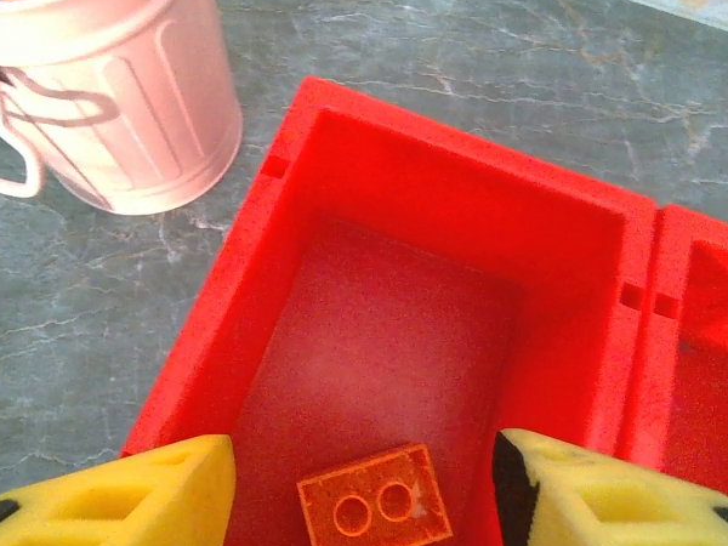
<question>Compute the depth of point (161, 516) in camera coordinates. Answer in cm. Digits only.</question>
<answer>6.4</answer>
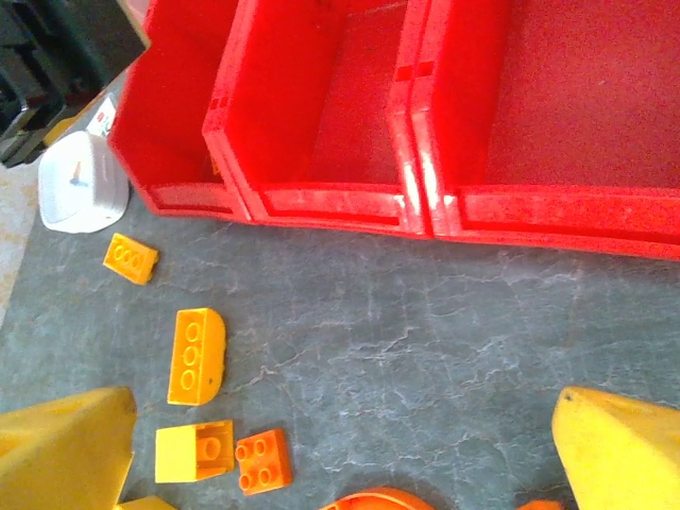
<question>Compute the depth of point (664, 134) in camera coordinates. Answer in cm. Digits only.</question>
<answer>18.3</answer>
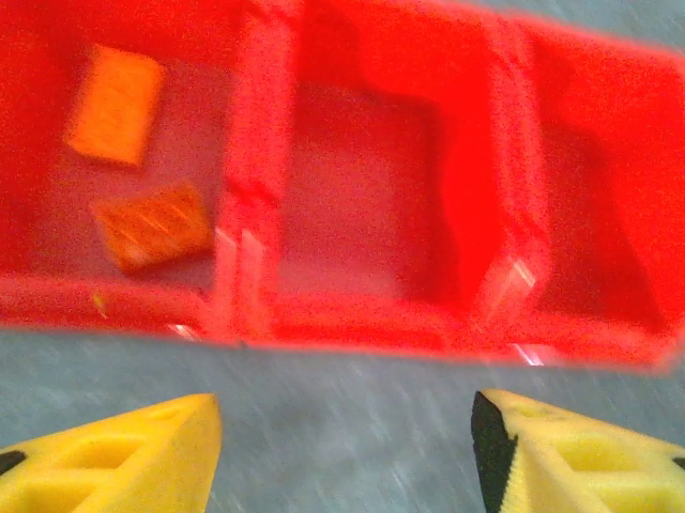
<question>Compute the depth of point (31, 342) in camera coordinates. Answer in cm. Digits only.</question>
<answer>20.8</answer>
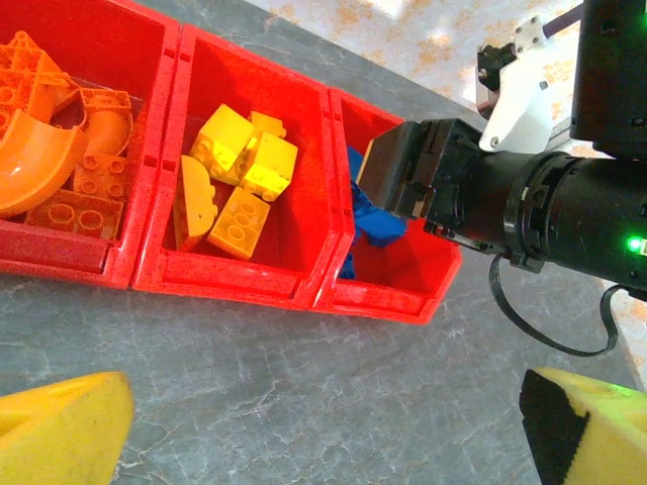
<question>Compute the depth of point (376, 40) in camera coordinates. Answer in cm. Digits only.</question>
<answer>54.7</answer>
